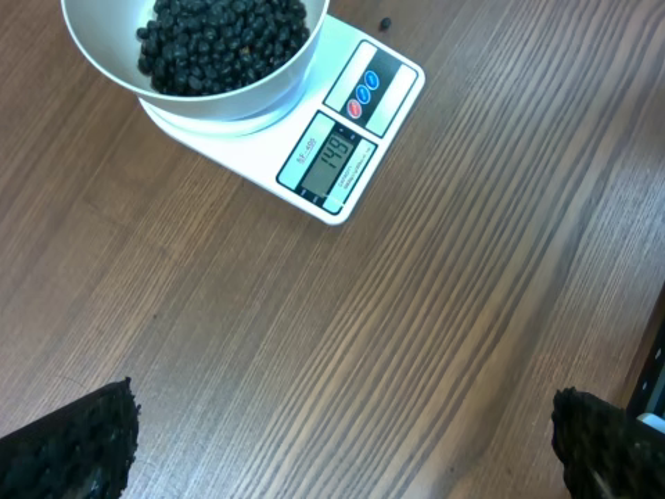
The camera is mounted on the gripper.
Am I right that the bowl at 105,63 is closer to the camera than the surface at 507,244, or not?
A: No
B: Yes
B
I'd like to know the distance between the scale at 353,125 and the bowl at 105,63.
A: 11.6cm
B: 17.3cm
B
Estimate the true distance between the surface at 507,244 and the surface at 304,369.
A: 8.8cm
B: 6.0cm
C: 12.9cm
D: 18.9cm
D
